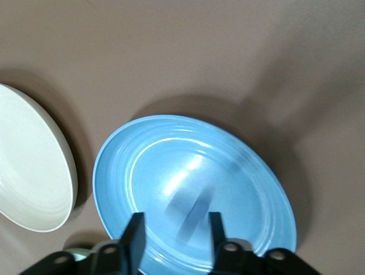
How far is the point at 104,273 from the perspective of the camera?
97 millimetres

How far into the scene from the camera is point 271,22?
0.176 meters

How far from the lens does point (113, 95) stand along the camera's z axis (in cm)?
25.6

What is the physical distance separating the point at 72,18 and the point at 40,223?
26.2 cm

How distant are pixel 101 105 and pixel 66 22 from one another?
0.084 meters

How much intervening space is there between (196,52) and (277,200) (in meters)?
0.135

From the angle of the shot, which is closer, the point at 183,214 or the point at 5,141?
the point at 183,214

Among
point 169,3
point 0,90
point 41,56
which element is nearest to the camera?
point 169,3

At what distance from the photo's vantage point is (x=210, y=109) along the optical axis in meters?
0.219

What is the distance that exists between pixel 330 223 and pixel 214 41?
174 millimetres

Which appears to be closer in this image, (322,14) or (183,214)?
(322,14)

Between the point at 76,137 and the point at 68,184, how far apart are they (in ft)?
0.206

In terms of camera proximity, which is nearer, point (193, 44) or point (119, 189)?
point (193, 44)

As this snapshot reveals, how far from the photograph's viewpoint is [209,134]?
213mm

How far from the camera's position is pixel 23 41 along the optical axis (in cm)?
27.9

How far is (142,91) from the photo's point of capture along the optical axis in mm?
240

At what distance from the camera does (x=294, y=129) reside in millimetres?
196

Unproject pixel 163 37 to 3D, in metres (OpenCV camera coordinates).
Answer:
(-0.015, -0.082, 0.213)

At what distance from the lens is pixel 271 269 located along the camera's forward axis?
0.102 meters

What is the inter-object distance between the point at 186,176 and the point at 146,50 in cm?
11.7

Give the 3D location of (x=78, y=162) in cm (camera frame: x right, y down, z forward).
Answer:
(-12.1, 2.9, 31.2)

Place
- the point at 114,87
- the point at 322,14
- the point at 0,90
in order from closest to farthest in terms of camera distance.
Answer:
the point at 322,14 < the point at 114,87 < the point at 0,90

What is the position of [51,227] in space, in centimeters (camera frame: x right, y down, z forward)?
(-16.4, 11.2, 33.6)
